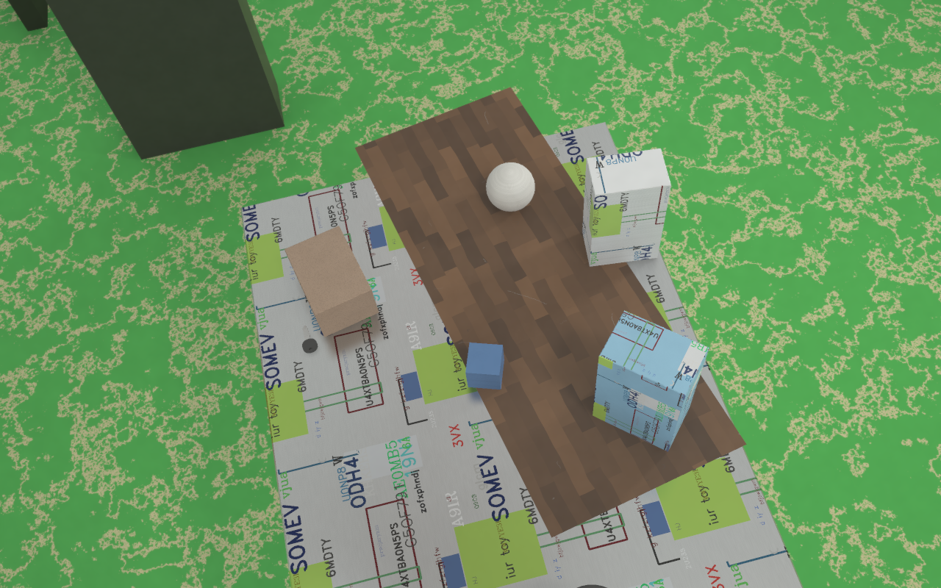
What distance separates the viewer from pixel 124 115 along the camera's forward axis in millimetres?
2275

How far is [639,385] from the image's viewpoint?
37.88 inches

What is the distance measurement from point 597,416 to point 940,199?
150.4 centimetres

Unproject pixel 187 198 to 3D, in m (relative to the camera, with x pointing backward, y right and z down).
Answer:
(-2.340, -0.732, -0.246)

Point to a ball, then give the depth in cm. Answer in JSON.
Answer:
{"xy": [510, 187], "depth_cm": 120.3}

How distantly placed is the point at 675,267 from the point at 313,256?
46.33 inches

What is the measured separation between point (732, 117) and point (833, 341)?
0.672 m

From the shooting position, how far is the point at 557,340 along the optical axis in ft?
3.767

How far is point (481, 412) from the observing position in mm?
1106

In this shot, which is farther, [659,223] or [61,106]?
[61,106]

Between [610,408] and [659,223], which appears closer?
[610,408]

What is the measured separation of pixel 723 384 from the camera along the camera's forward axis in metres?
1.967

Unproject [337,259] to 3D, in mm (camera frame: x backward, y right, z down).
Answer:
(-1165, -171, -44)

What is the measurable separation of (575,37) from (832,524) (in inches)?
57.14

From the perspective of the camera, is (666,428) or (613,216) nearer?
(666,428)

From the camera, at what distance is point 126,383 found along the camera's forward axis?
6.812ft

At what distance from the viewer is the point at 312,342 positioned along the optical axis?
46.05 inches

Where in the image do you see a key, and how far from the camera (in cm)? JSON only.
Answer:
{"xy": [309, 342], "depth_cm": 117.0}

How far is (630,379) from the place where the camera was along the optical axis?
3.156 ft
